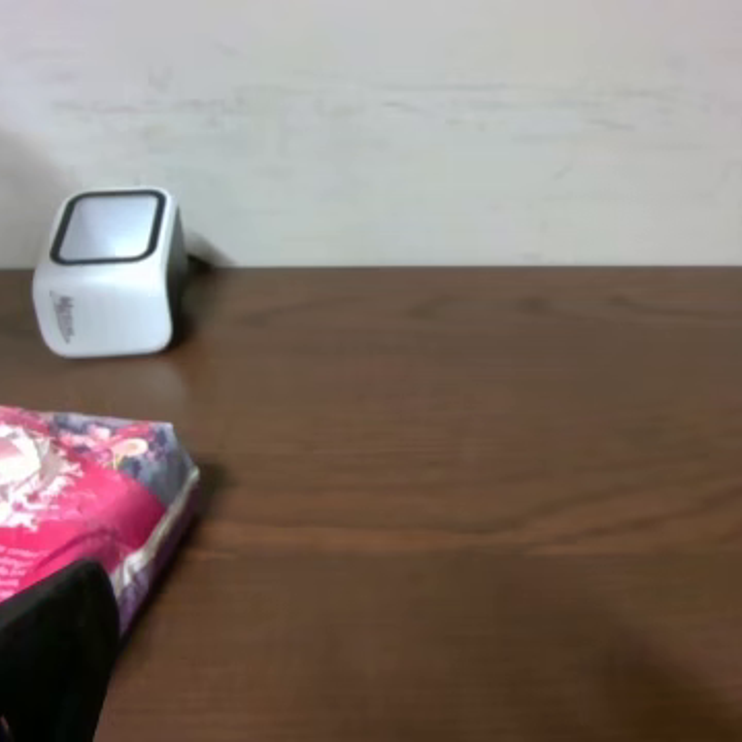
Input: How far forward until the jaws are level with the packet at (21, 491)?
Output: 14.3 cm.
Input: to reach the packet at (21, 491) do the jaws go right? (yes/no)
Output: No.
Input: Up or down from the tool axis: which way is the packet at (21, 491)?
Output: Down.
